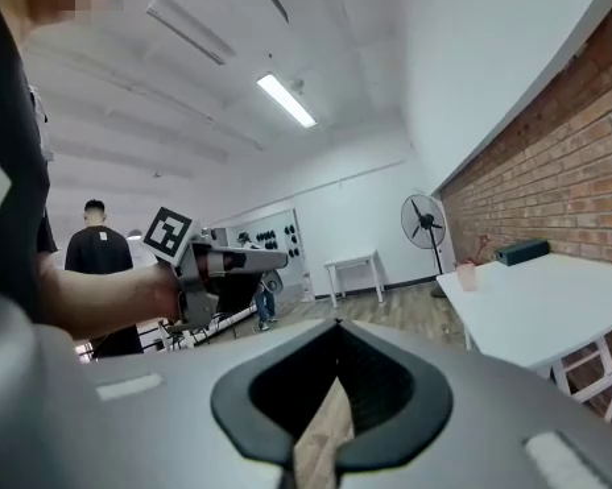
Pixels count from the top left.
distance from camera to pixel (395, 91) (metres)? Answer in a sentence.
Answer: The camera sees pixel (395, 91) at a depth of 2.3 m.
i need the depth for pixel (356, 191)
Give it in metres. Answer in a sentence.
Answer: Judging by eye, pixel (356, 191) is 3.3 m from the camera.
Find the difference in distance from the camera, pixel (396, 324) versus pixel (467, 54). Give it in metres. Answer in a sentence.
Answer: The camera's distance to pixel (396, 324) is greater than its distance to pixel (467, 54) by 1.5 m.
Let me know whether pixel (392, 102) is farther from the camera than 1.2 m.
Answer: Yes.
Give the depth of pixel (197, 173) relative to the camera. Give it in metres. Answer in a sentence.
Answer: The estimated depth of pixel (197, 173) from the camera is 5.1 m.
